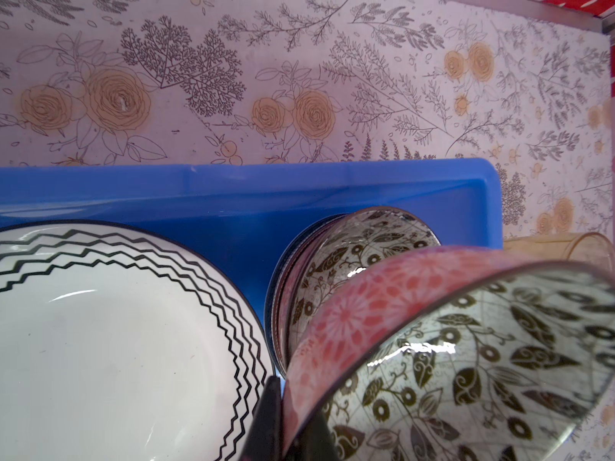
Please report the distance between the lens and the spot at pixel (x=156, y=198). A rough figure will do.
97 mm

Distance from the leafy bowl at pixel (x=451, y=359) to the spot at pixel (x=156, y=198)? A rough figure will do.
151 mm

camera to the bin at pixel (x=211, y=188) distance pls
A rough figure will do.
103 mm

